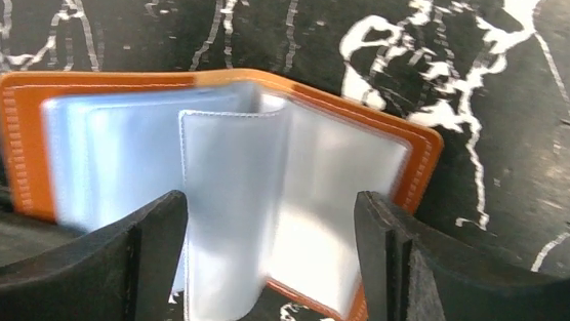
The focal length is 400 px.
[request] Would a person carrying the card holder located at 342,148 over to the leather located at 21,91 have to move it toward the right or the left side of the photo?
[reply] left
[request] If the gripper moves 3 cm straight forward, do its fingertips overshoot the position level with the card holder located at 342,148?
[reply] Yes.
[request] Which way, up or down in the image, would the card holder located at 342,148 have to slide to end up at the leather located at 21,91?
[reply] up
